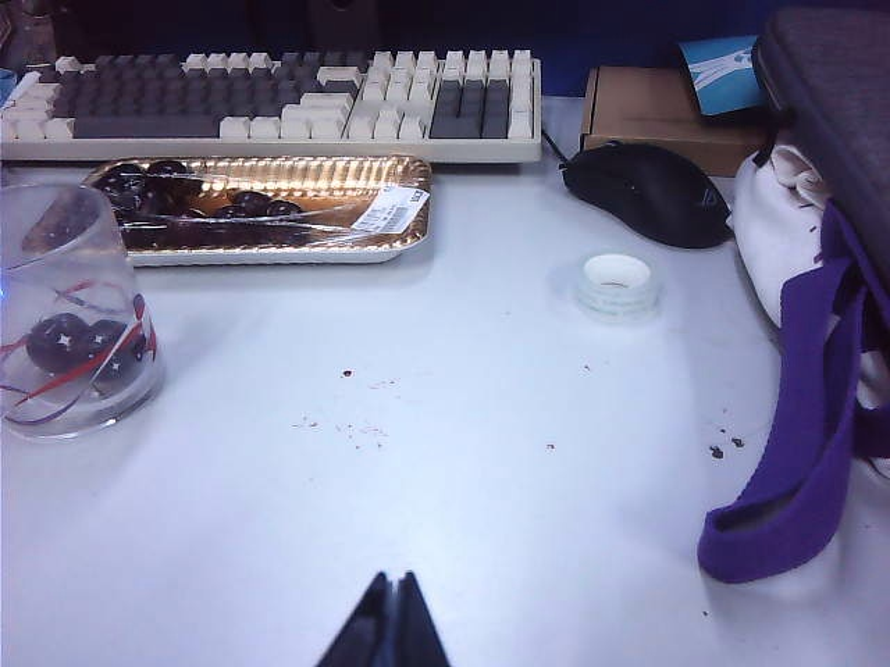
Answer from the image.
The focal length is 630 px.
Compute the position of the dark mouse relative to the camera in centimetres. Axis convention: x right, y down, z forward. (12.3, -9.5, 40.7)
